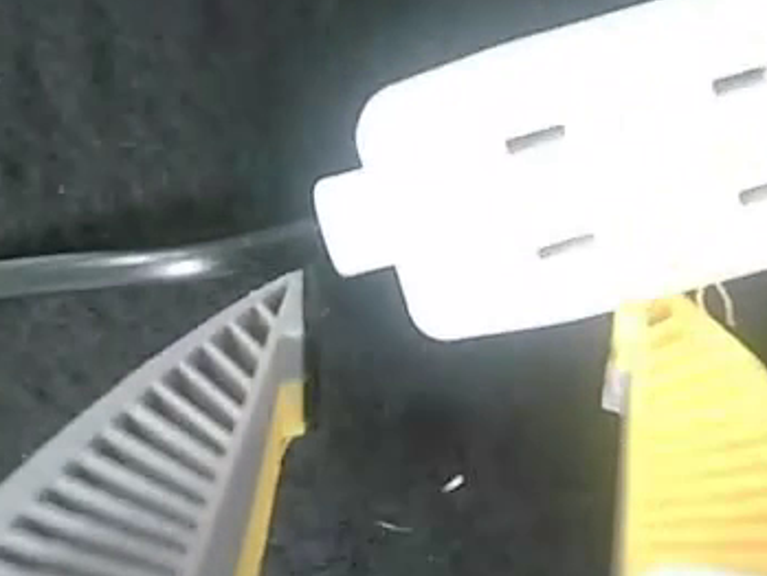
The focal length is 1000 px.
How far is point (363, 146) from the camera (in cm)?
10.9
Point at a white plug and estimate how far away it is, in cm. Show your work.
Pixel: (642, 152)
Endpoints: (547, 34), (617, 304)
Size in the image = √((617 − 547)² + (304 − 34)²) = 279 px
Actual size ≈ 3.0 cm
Depth = focal length × actual size / size in the image = 1000 × 3.0 / 279 = 10.8 cm
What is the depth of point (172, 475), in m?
0.092
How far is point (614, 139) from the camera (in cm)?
10.3
